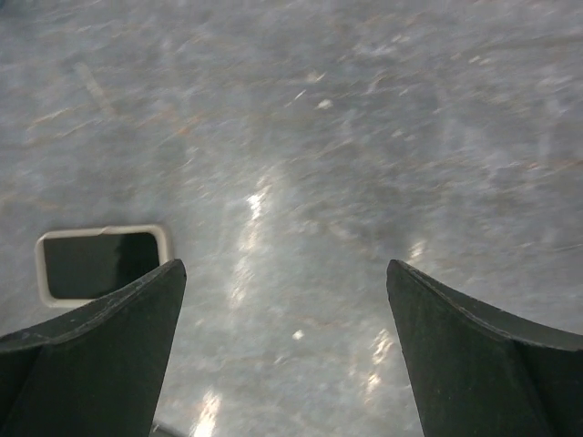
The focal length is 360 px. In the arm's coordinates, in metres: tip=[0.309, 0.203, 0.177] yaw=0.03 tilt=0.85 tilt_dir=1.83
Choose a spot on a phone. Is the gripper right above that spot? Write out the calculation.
Phone: pixel (84, 264)
Where the gripper would land: (335, 235)
Gap right in the image ~ -0.254 m
Gap up in the image ~ -0.031 m
Image right, in the arm's axes = (cos(yaw), sin(yaw)) = (cos(0.03), sin(0.03)) = (1.000, 0.030)
Image up, in the arm's axes = (-sin(yaw), cos(yaw)) = (-0.030, 1.000)
Move = gap right * image right + gap up * image up = -0.254 * (1.000, 0.030) + (-0.031) * (-0.030, 1.000) = (-0.253, -0.039) m
Target = tip + move = (0.309, 0.203) + (-0.253, -0.039) = (0.056, 0.164) m
Length of the move = sqrt((-0.253)**2 + (-0.039)**2) = 0.256 m
Lined up (within 0.02 m)? 0.256 >= 0.02, so no
